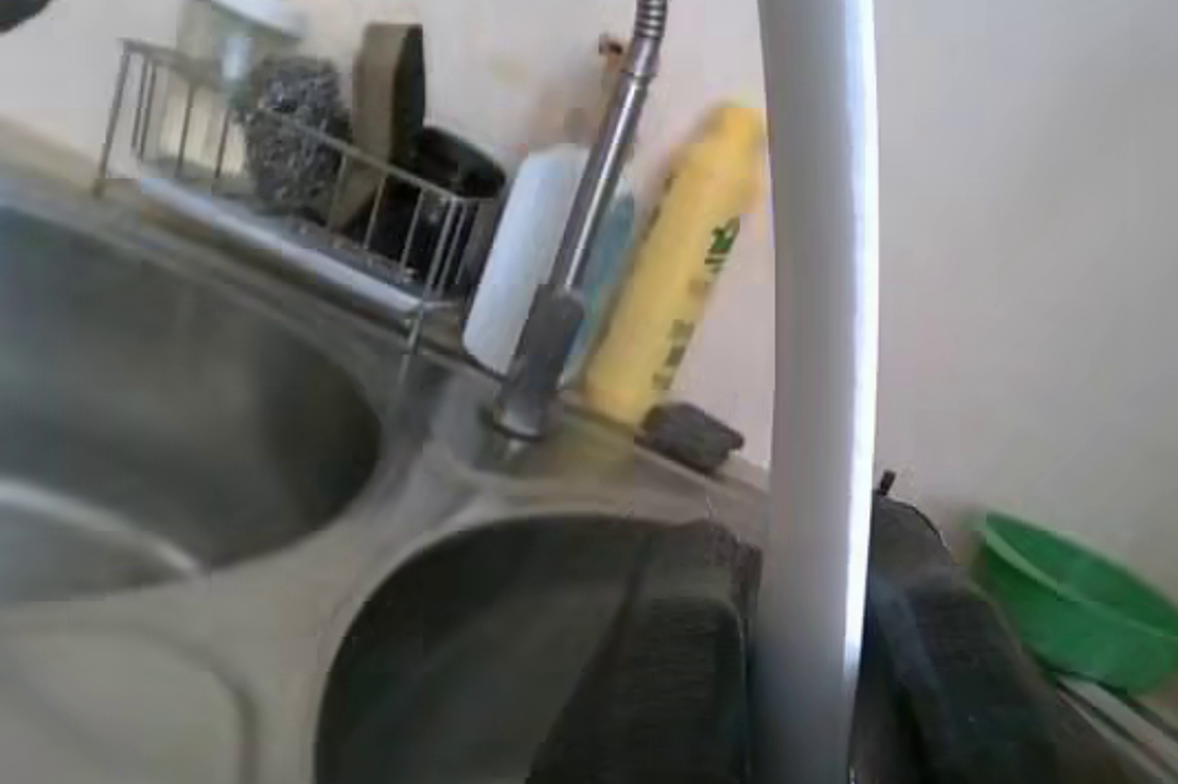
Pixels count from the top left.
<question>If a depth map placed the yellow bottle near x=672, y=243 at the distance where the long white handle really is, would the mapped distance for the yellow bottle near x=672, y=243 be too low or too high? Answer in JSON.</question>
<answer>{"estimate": "too low"}</answer>
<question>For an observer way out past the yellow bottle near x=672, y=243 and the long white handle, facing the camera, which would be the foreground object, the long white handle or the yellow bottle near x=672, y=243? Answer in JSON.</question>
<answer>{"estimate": "the yellow bottle"}</answer>
